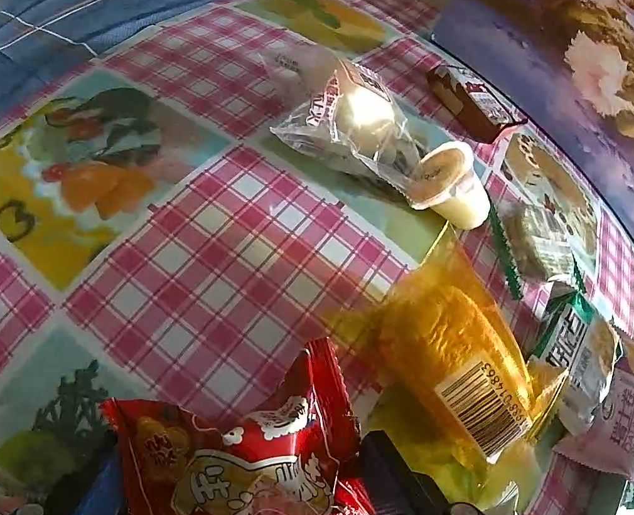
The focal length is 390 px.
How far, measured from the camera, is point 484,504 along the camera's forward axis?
14.6 centimetres

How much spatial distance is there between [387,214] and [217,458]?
151 millimetres

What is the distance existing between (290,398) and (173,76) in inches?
8.09

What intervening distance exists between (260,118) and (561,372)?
7.95 inches

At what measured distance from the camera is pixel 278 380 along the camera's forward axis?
0.146 meters

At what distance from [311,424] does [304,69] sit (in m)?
0.170

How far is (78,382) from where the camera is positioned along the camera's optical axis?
0.121 metres

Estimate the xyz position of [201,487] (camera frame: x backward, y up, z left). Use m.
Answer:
(-0.085, -0.060, 0.029)

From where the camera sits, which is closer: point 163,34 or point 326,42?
point 163,34

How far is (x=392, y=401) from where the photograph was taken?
0.512 ft

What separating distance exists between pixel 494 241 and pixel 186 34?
0.250m

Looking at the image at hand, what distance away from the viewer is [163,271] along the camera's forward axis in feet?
0.499

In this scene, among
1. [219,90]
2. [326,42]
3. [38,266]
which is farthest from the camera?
[326,42]

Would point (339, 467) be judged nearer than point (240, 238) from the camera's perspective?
Yes

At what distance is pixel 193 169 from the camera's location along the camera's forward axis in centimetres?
18.1

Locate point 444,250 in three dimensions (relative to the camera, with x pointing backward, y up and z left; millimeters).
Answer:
(-149, 4, -51)

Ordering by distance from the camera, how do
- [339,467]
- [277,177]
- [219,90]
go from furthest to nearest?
[219,90] → [277,177] → [339,467]

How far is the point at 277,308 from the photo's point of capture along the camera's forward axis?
0.523ft

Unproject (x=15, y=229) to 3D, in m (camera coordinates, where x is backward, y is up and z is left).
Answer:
(-0.140, 0.021, 0.138)

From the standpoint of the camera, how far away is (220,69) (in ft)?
0.740

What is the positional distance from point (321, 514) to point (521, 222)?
0.195 metres

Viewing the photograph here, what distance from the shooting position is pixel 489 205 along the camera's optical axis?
0.708 feet

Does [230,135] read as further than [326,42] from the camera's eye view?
No
